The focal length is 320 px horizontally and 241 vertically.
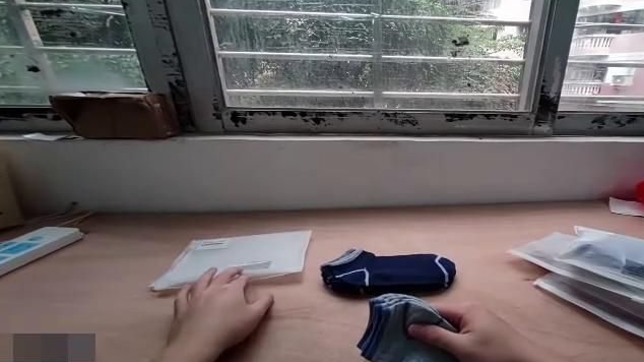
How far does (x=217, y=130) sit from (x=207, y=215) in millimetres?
252

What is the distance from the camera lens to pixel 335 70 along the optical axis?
0.694 meters

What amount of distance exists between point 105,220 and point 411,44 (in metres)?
0.813

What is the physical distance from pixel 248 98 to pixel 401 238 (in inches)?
20.57

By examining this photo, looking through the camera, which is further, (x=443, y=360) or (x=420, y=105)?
(x=420, y=105)

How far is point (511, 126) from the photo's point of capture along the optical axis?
0.666 m

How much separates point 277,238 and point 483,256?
0.367m

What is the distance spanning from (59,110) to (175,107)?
19.0 centimetres

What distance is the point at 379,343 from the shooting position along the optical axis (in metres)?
0.328

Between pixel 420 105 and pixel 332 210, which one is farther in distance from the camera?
pixel 332 210

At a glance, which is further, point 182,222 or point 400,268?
point 182,222

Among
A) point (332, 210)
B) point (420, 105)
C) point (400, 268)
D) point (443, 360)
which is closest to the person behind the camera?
point (443, 360)

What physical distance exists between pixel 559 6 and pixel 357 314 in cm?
83.0

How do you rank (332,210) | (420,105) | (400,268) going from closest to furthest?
(400,268), (420,105), (332,210)

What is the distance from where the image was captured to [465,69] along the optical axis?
0.642 meters

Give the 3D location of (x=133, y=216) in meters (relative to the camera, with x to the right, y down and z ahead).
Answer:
(-0.382, 0.097, 0.838)

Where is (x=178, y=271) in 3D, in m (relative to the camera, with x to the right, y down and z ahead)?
(-0.207, 0.182, 0.591)

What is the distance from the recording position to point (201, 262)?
0.605 meters

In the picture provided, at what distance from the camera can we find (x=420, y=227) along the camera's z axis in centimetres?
63.5

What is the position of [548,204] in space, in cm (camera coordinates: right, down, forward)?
(53.3, 8.1, 65.7)

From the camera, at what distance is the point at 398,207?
73.8 centimetres

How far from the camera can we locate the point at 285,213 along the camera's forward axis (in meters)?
0.774

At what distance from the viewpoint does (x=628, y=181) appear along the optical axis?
0.626 m
